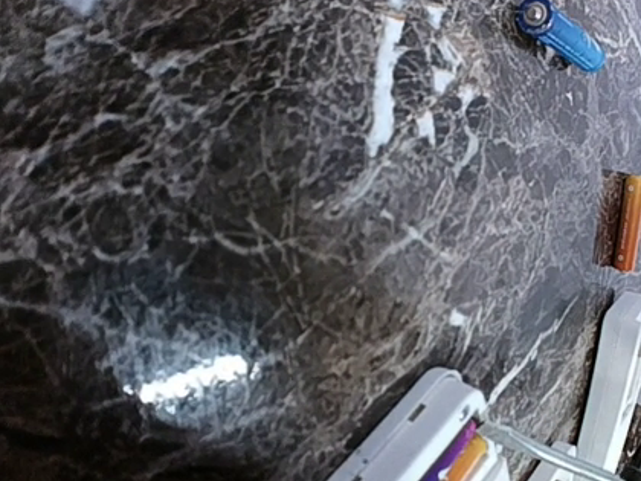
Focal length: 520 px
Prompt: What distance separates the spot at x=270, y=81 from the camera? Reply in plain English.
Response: The spot at x=270, y=81 sits 7 centimeters from the camera.

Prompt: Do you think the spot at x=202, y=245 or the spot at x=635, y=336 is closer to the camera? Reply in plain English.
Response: Out of the spot at x=202, y=245 and the spot at x=635, y=336, closest to the camera is the spot at x=202, y=245.

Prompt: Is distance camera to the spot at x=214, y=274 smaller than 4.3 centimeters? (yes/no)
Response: no

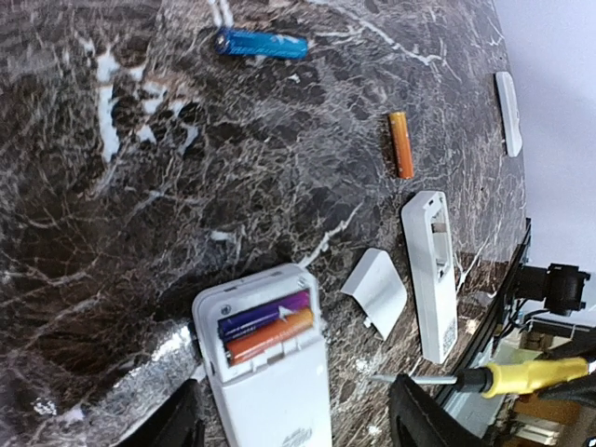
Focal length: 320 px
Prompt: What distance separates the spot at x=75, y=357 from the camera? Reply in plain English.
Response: The spot at x=75, y=357 sits 9 centimeters from the camera.

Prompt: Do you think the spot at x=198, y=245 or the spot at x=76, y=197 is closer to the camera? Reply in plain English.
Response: Out of the spot at x=198, y=245 and the spot at x=76, y=197, closest to the camera is the spot at x=76, y=197.

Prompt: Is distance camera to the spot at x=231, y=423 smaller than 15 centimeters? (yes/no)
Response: yes

